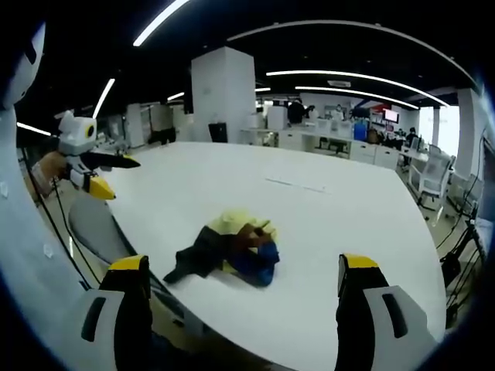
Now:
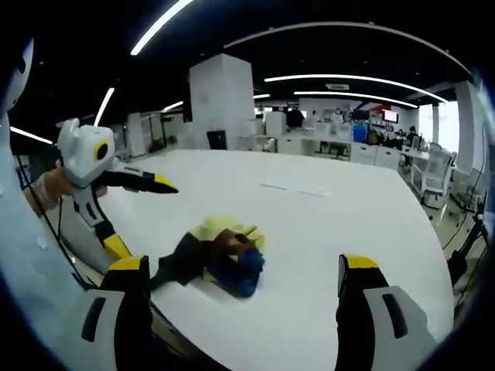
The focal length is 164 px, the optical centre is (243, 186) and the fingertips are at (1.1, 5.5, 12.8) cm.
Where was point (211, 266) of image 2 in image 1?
[231, 258]
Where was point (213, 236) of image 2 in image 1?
[237, 230]
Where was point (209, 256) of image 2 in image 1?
[229, 249]
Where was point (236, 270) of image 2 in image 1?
[255, 262]
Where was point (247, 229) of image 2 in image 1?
[261, 222]
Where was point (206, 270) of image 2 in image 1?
[226, 262]
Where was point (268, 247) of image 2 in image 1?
[280, 240]
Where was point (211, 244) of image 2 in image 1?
[232, 237]
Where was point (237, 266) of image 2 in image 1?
[256, 257]
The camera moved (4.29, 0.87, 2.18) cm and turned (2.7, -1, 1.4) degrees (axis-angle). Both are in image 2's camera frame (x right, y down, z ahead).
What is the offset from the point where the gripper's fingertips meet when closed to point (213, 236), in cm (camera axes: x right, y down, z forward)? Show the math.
Same point in image 1: (237, 230)
Lens distortion: small
With the camera's turn undone = (237, 230) rotated by (-2.7, 1, -1.4) degrees = (241, 238)
Parallax in x = 241 - 213 = 28 px
Pixels from centre = 241 - 243 = -2 px
Depth = (focal length * move right - pixels from centre * move ahead) / parallax = (164 * 4.29 - (-2) * 2.18) / 28 = (703.56 - (-4.36)) / 28 = 707.92 / 28 = 25.3 cm
Right of the camera ~ -4.8 cm
Down from the camera ~ 8.2 cm
From the fingertips = (right, down, depth) - fingertips = (-4.8, 8.2, 25.3) - (1.1, 5.5, 12.8) = (-5.9, 2.7, 12.5) cm
Between the fingers? no
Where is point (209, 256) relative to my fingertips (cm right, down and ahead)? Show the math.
Same point in image 1: (229, 249)
Lens distortion: too large to triangulate
Depth ~ 25.6 cm
Right of the camera ~ -5.9 cm
Down from the camera ~ 12.0 cm
From the fingertips = (right, down, depth) - fingertips = (-5.9, 12.0, 25.6) - (1.1, 5.5, 12.8) = (-7.0, 6.5, 12.8) cm
Between the fingers? no
